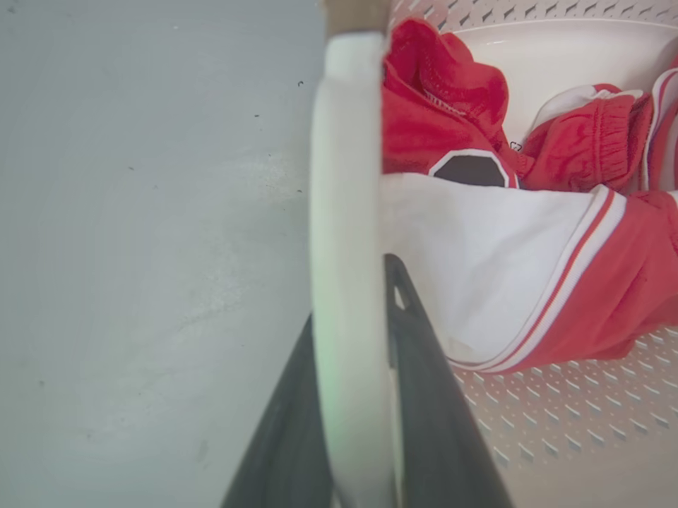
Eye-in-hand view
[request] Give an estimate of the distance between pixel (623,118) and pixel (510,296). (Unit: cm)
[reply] 12.6
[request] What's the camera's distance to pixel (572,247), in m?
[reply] 0.173
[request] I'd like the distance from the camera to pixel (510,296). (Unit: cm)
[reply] 17.7
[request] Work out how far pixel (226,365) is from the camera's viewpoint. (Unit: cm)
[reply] 25.0
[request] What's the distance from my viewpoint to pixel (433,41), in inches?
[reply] 6.6
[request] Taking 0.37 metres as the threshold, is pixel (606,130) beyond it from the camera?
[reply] no
